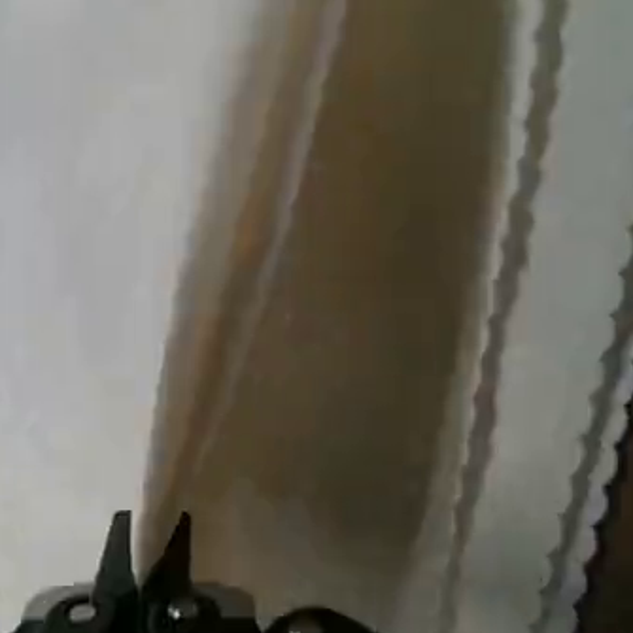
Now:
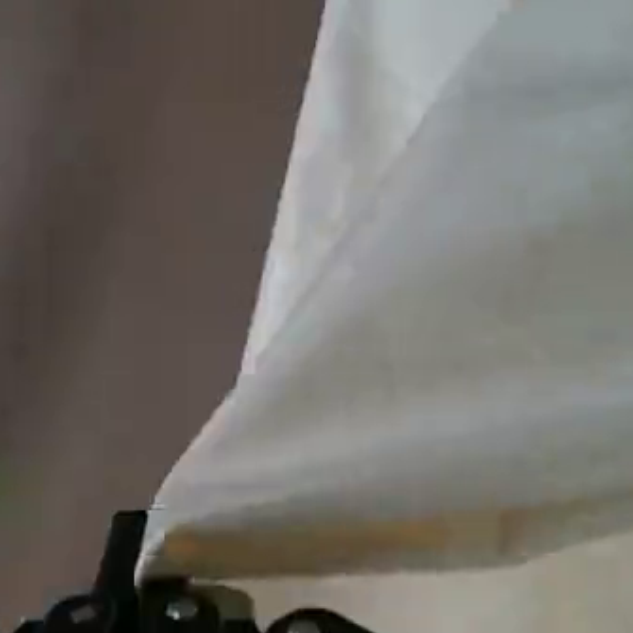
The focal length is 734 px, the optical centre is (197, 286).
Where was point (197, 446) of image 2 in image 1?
moved
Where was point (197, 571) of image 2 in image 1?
on the gripper
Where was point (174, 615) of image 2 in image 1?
on the gripper
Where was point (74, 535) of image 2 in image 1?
out of view
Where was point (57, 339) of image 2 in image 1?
out of view
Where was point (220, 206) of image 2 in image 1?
out of view
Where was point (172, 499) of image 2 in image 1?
moved
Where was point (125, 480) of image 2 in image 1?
out of view
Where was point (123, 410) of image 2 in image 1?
out of view
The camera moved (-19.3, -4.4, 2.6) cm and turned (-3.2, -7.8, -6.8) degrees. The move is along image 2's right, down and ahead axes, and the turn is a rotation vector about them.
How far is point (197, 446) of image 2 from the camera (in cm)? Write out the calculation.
Same point in image 1: it moved, so can't triangulate
Depth ≈ 15.1 cm
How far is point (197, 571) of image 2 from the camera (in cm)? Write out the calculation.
Same point in image 1: it moves with the camera, so can't triangulate
Depth ≈ 13.3 cm
